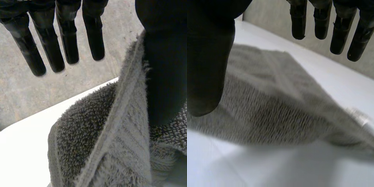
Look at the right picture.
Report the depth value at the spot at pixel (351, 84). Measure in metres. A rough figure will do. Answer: 0.44 metres from the camera.
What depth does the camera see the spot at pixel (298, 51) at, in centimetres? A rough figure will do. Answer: Around 62 centimetres.
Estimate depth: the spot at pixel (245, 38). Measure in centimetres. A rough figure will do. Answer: Roughly 63 centimetres from the viewpoint.
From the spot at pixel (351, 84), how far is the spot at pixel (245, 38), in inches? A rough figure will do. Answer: Close to 18 inches.
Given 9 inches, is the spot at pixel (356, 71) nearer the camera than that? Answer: No
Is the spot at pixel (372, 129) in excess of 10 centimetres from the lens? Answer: Yes
